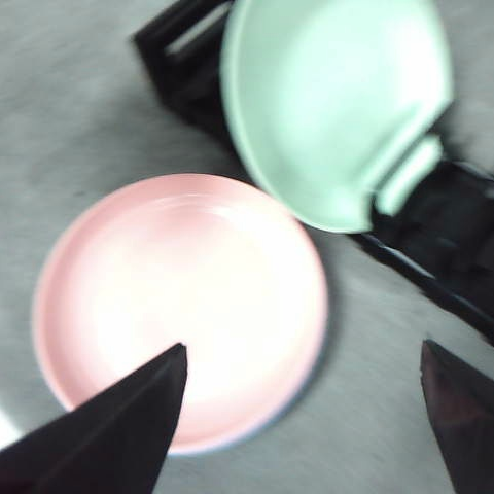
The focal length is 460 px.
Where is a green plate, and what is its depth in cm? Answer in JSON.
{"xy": [338, 86], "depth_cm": 34.7}
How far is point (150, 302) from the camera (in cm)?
35.2
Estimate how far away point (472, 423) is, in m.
0.090
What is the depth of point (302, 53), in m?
0.325
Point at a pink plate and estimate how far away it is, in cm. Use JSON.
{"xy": [193, 259], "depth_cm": 36.5}
